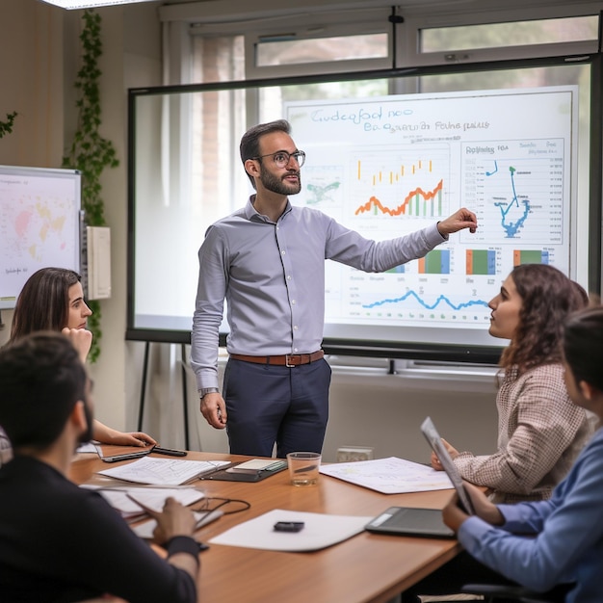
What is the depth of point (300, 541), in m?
1.903
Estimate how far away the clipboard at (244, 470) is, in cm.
241.4
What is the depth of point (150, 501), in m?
2.088
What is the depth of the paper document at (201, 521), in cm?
196.2
